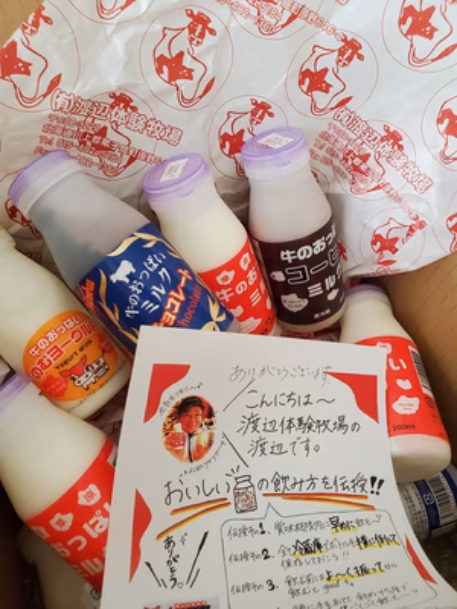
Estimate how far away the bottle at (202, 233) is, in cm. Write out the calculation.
Edge pixels: (162, 161), (266, 334)
Real size ≈ 13.1 cm
Size in the image = √((266 − 162)² + (334 − 161)²) = 202 px
Focal length ≈ 460 px
Distance from the camera = focal length × real size ÷ size in the image = 460 × 13.1 ÷ 202 = 29.8 cm
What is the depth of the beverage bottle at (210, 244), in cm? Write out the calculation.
Edge pixels: (161, 161), (266, 335)
Real size ≈ 13.2 cm
Size in the image = √((266 − 161)² + (335 − 161)²) = 203 px
Distance from the camera = focal length × real size ÷ size in the image = 460 × 13.2 ÷ 203 = 29.9 cm
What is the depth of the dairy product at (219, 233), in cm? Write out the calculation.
Edge pixels: (162, 161), (266, 334)
Real size ≈ 13.1 cm
Size in the image = √((266 − 162)² + (334 − 161)²) = 202 px
Distance from the camera = focal length × real size ÷ size in the image = 460 × 13.1 ÷ 202 = 29.8 cm
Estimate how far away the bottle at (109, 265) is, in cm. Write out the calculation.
Edge pixels: (46, 153), (199, 330)
Real size ≈ 12.7 cm
Size in the image = √((199 − 46)² + (330 − 153)²) = 234 px
Distance from the camera = focal length × real size ÷ size in the image = 460 × 12.7 ÷ 234 = 25.0 cm
